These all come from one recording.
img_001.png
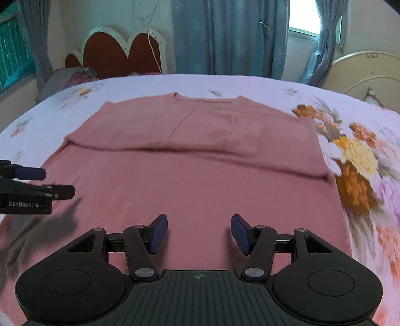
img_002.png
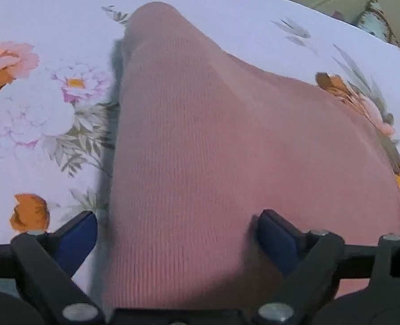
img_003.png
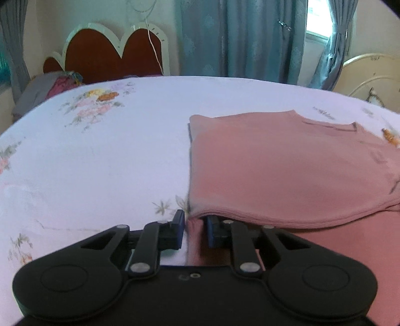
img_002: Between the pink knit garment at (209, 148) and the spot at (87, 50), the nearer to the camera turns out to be the pink knit garment at (209, 148).
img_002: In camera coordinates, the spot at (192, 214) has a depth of thirteen centimetres.
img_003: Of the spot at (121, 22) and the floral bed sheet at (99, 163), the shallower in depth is the floral bed sheet at (99, 163).
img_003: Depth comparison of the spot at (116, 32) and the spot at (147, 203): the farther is the spot at (116, 32).
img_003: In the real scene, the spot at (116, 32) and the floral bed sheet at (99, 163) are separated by one hundred thirty-seven centimetres, point to point.
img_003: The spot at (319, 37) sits eighty-six centimetres from the camera.
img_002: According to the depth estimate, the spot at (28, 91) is twenty centimetres from the camera.
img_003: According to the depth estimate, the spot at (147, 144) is twenty-three centimetres from the camera.
